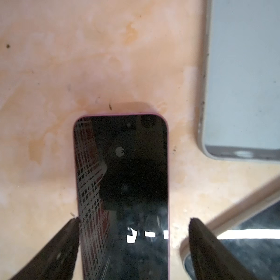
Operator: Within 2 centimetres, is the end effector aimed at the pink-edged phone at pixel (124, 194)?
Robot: Yes
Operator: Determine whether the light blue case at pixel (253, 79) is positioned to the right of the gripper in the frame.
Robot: Yes
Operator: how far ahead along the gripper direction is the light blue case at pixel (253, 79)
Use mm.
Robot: 56 millimetres
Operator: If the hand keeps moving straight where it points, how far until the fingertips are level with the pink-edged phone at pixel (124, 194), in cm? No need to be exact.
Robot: 3 centimetres
